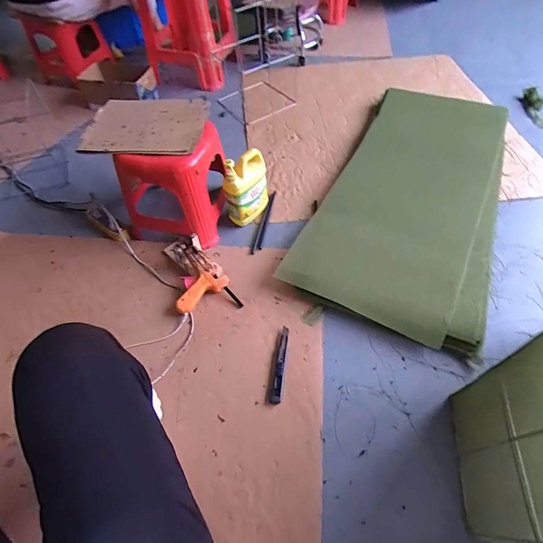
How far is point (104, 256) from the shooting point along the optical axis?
1.06 m

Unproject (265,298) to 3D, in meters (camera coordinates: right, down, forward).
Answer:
(-0.017, 0.076, 0.951)

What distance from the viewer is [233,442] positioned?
750 mm

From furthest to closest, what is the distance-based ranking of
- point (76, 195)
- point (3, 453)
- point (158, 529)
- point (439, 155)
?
1. point (439, 155)
2. point (76, 195)
3. point (3, 453)
4. point (158, 529)

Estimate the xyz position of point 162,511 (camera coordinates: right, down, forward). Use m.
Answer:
(-0.129, 0.281, 0.398)

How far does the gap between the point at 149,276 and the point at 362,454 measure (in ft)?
2.42

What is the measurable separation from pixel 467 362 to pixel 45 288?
45.82 inches

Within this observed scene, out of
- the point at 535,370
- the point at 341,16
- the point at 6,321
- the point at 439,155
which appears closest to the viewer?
the point at 535,370

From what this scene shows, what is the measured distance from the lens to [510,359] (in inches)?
22.89

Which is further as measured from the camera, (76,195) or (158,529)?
(76,195)

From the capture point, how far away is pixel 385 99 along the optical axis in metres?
1.43

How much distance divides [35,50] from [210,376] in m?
2.07

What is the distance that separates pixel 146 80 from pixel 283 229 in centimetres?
108.1

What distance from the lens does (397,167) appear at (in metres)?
1.48

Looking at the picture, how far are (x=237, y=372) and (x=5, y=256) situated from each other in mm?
848

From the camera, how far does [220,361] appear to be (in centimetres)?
85.5

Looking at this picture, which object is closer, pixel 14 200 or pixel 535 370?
pixel 535 370

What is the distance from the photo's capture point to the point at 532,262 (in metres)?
0.99

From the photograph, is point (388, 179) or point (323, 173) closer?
point (323, 173)

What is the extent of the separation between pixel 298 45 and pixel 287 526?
6.354ft

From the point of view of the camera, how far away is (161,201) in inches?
50.94

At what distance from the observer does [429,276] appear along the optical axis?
3.011 feet

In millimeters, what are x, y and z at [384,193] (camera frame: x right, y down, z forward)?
(519, -361, 1557)
